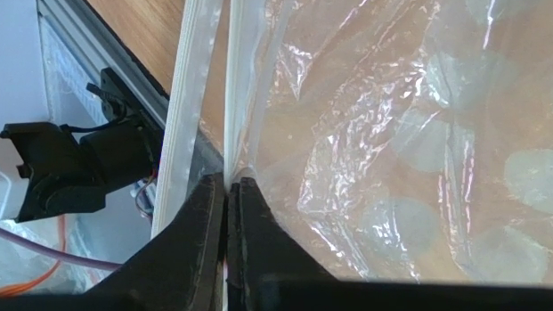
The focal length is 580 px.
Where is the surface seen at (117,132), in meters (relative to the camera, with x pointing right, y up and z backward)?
(-0.159, 0.023, -0.558)

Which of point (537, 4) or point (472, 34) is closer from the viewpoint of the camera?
point (537, 4)

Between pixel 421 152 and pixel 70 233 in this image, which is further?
pixel 70 233

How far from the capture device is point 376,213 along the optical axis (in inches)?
13.74

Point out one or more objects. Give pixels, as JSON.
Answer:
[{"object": "white zipper", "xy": [199, 67]}]

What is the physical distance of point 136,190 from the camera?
2.142ft

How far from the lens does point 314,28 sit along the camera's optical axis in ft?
1.07

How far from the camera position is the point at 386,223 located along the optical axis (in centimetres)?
34.6

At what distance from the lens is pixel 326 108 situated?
0.34 meters

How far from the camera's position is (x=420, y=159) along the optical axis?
311mm

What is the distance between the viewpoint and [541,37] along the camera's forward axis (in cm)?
23.8

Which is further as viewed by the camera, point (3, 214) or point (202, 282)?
point (3, 214)

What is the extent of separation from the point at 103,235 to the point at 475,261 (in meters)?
0.62

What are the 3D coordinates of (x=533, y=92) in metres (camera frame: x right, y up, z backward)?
(0.107, 0.027, -0.249)

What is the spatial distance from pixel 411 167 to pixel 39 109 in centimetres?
70.3

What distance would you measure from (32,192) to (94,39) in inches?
8.45

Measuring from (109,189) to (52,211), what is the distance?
0.06 meters

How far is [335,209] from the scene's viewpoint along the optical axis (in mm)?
369
